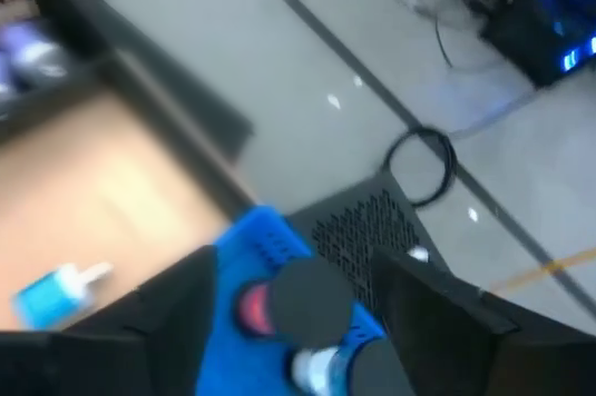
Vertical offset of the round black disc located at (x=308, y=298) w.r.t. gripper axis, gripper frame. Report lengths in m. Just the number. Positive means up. -0.052
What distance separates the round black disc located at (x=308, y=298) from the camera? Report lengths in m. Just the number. 0.175
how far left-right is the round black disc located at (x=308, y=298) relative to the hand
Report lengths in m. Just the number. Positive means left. -0.013
